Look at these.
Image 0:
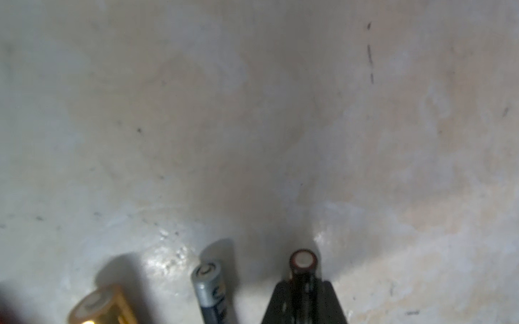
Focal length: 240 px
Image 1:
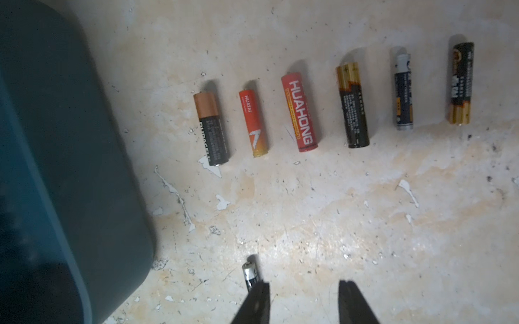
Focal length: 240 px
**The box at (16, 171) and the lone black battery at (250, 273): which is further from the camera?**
box

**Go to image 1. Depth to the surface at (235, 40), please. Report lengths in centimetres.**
17.0

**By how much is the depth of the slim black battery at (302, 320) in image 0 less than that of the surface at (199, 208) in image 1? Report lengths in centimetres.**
11.3

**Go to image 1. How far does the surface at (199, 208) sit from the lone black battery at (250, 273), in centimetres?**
6.3

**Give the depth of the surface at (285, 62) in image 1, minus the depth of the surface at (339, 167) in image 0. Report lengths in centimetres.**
7.6

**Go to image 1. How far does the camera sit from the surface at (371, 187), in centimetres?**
15.7

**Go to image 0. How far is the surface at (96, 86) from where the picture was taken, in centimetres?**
7.3

